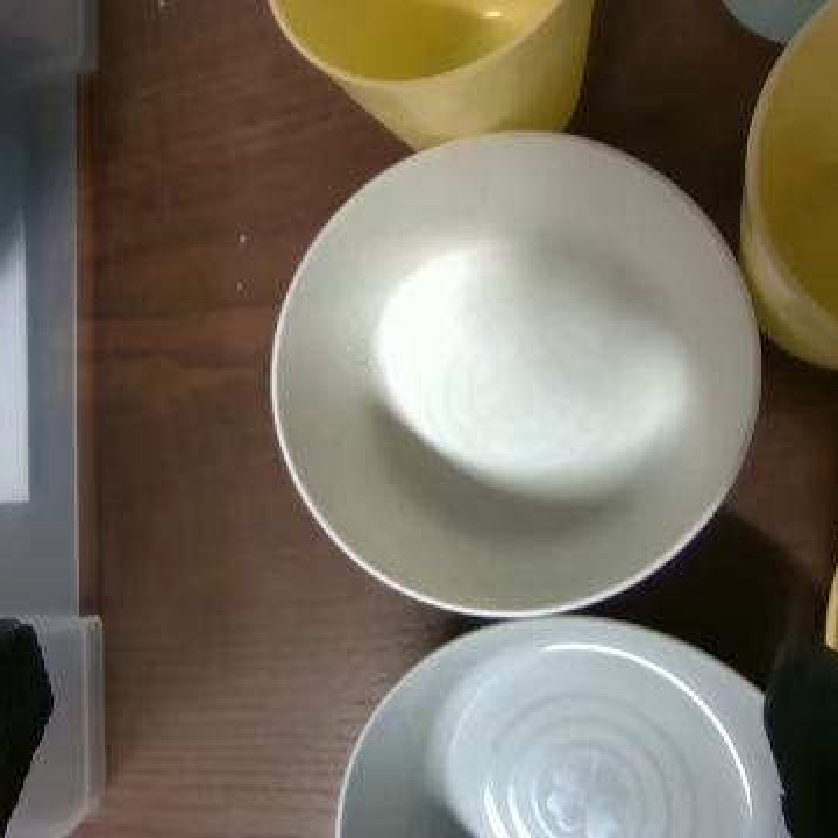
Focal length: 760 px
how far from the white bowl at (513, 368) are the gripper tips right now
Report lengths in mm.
146 millimetres
